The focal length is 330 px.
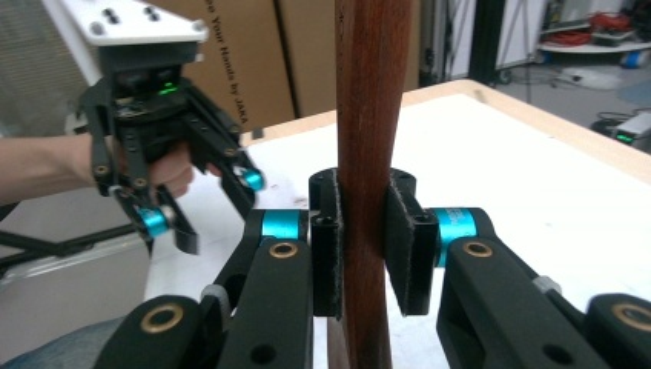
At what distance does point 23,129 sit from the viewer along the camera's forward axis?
2.271 meters

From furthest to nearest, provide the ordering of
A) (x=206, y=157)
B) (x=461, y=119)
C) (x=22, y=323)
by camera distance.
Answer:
1. (x=22, y=323)
2. (x=461, y=119)
3. (x=206, y=157)

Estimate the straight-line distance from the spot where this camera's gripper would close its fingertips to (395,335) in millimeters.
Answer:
175

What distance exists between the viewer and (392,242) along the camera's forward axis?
0.087 metres

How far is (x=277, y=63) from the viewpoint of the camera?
1.817 meters

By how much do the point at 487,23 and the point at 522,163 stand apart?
1085 mm

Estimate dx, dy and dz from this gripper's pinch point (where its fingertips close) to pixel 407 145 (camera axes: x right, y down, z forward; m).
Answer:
(0.105, -0.060, 0.354)

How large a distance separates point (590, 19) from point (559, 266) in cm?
291.7

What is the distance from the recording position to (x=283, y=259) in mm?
64

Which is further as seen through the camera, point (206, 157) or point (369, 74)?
point (206, 157)

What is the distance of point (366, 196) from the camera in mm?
88

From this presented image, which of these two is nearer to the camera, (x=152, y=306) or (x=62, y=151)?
(x=152, y=306)

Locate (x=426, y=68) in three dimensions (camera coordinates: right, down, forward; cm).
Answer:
(64.2, -73.9, 213.7)

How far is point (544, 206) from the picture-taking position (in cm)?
33.3

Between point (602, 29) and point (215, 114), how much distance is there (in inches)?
117.54

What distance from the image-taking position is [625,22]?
220.6cm

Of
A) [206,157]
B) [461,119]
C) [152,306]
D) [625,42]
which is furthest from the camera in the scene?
[625,42]

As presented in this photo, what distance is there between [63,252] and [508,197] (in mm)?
1628

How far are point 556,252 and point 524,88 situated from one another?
2.275 meters

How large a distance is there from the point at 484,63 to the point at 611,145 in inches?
39.38

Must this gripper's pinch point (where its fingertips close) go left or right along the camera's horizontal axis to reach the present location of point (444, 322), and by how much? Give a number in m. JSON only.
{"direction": "right", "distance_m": 0.017}

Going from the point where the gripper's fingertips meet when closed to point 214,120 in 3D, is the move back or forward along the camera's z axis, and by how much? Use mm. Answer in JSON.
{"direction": "forward", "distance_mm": 130}

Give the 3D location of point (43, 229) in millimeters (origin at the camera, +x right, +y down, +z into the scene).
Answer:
(-1300, 213, 1525)

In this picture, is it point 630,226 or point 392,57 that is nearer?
point 392,57

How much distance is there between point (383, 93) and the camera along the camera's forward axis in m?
0.076

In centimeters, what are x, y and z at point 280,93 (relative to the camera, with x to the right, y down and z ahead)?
(-26.1, -51.5, 190.2)

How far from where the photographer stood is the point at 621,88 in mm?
1974
